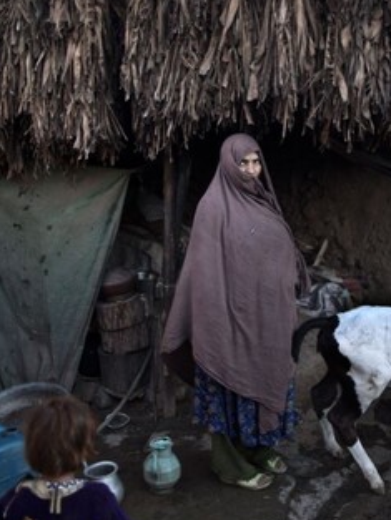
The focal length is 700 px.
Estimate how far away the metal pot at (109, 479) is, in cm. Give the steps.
Endpoints: (85, 466), (124, 495)
True span ≈ 26.8 cm
Span in pixels = sqrt((124 - 85)^2 + (495 - 466)^2) = 49 px
Distance = focal length * true span / span in pixels = 700 * 26.8 / 49 = 382.9 cm
